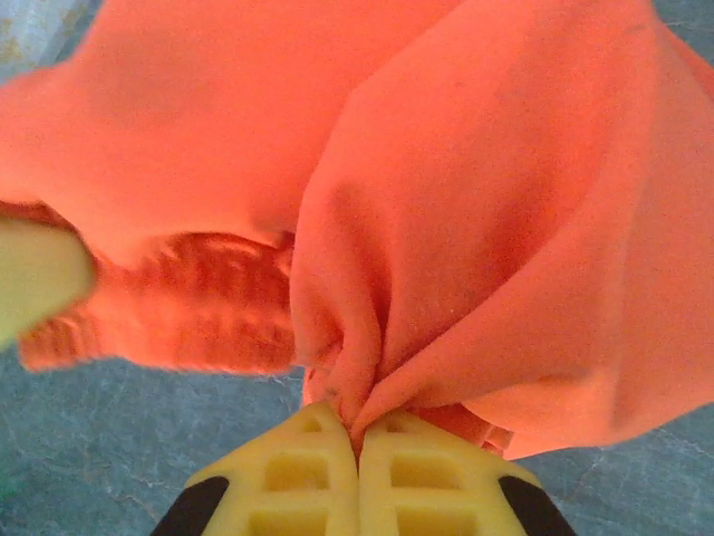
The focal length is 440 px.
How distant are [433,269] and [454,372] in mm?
22

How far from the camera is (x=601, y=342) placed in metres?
0.096

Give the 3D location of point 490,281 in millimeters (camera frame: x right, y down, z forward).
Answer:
(28, 4, 96)

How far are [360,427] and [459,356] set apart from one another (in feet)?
0.079

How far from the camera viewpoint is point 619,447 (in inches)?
8.05

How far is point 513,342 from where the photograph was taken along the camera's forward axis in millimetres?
91

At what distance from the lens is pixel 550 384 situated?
0.315 ft

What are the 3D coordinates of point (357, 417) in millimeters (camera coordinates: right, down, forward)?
(-1, 28, 81)

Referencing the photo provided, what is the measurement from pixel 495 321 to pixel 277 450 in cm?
5.0

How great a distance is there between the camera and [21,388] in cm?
37.7

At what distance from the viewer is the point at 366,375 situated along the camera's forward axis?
86 millimetres

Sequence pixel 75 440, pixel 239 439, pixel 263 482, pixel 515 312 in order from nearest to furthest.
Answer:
pixel 263 482 < pixel 515 312 < pixel 239 439 < pixel 75 440

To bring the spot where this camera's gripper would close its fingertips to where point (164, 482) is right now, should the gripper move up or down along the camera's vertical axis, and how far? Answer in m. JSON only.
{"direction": "down", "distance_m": 0.116}

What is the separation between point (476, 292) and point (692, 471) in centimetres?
17.9

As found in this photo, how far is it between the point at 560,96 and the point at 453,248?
0.140ft

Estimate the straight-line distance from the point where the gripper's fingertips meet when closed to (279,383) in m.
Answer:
0.201

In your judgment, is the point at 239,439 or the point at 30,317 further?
the point at 239,439

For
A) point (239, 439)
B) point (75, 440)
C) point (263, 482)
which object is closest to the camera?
point (263, 482)

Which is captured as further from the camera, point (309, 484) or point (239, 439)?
point (239, 439)

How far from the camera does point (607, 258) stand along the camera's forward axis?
93 mm

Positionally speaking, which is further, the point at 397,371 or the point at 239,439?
the point at 239,439

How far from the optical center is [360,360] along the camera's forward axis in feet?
0.284

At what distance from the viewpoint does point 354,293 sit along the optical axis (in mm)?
91

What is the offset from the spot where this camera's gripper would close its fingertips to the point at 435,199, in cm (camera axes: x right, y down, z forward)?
(1.5, -4.9, 0.0)

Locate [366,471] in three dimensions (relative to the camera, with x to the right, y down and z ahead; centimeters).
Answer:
(0.1, 3.1, 6.5)

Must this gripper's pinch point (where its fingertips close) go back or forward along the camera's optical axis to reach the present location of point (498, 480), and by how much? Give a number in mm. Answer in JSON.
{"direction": "back", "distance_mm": 31}

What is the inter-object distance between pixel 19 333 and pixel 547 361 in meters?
0.119
